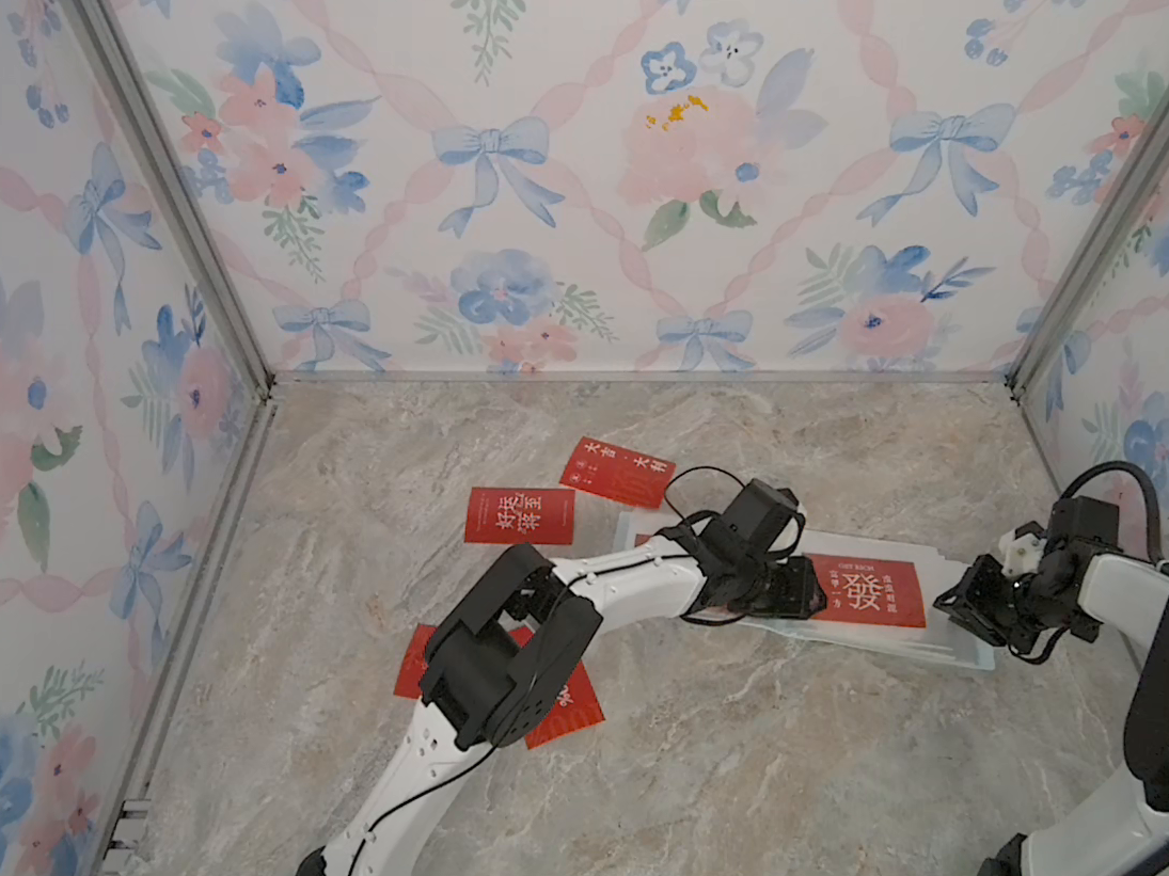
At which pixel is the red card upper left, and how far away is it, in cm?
(491, 511), 106.5 cm
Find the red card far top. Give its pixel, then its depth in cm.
(617, 472), 111.4 cm
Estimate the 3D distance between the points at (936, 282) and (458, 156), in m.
0.68
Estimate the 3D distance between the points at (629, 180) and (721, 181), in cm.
11.8
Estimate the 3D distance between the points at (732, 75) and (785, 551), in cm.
54.6
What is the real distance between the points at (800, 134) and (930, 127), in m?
0.16
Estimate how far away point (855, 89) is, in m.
0.93
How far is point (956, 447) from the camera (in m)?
1.15
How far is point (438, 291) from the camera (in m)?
1.15
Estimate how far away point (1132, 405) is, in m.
1.03
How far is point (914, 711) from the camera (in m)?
0.91
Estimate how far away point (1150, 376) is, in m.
1.01
